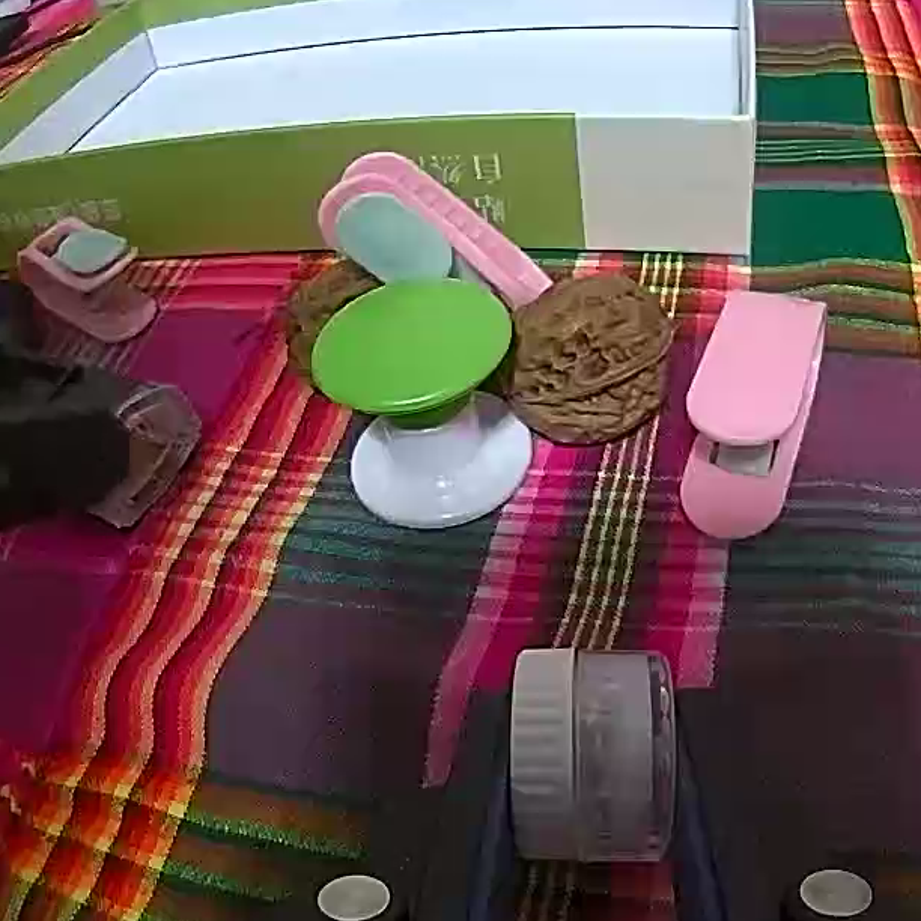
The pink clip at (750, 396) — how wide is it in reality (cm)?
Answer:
Just about 1.8 cm.
